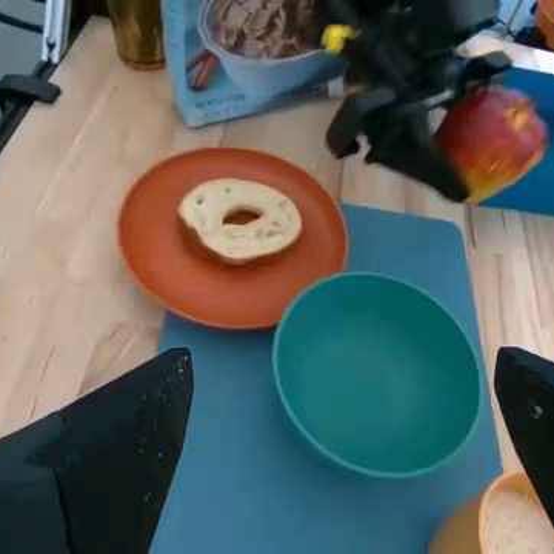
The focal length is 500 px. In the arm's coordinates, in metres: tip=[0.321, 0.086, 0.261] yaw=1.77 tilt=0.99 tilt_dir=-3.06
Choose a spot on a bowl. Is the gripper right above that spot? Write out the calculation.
Bowl: pixel (376, 368)
Where the gripper would land: (246, 545)
Offset right in the picture ≈ 0.094 m
Offset up in the picture ≈ 0.128 m
Picture right, in the arm's axes = (cos(yaw), sin(yaw)) = (cos(1.77), sin(1.77)) = (-0.198, 0.980)
Picture up, in the arm's axes = (-sin(yaw), cos(yaw)) = (-0.980, -0.198)
Move = offset right * picture right + offset up * picture up = 0.094 * (-0.198, 0.980) + 0.128 * (-0.980, -0.198) = (-0.144, 0.067) m
Goal = tip + move = (0.321, 0.086) + (-0.144, 0.067) = (0.177, 0.153) m
Length of the move = sqrt((-0.144)^2 + 0.067^2) = 0.159 m
Lined up (within 0.02 m)? 0.159 >= 0.02, so no
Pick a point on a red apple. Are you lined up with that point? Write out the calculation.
Red apple: pixel (493, 137)
Where the gripper would land: (246, 545)
Offset right in the picture ≈ 0.138 m
Offset up in the picture ≈ 0.228 m
Picture right, in the arm's axes = (cos(yaw), sin(yaw)) = (cos(1.77), sin(1.77)) = (-0.198, 0.980)
Picture up, in the arm's axes = (-sin(yaw), cos(yaw)) = (-0.980, -0.198)
Move = offset right * picture right + offset up * picture up = 0.138 * (-0.198, 0.980) + 0.228 * (-0.980, -0.198) = (-0.251, 0.090) m
Goal = tip + move = (0.321, 0.086) + (-0.251, 0.090) = (0.070, 0.176) m
Length of the move = sqrt((-0.251)^2 + 0.090^2) = 0.267 m
Lined up (within 0.02 m)? 0.267 >= 0.02, so no
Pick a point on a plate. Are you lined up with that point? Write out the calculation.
Plate: pixel (230, 297)
Where the gripper would land: (246, 545)
Offset right in the picture ≈ -0.028 m
Offset up in the picture ≈ 0.182 m
Picture right, in the arm's axes = (cos(yaw), sin(yaw)) = (cos(1.77), sin(1.77)) = (-0.198, 0.980)
Picture up, in the arm's axes = (-sin(yaw), cos(yaw)) = (-0.980, -0.198)
Move = offset right * picture right + offset up * picture up = -0.028 * (-0.198, 0.980) + 0.182 * (-0.980, -0.198) = (-0.173, -0.063) m
Goal = tip + move = (0.321, 0.086) + (-0.173, -0.063) = (0.148, 0.023) m
Length of the move = sqrt((-0.173)^2 + (-0.063)^2) = 0.184 m
Lined up (within 0.02 m)? 0.184 >= 0.02, so no
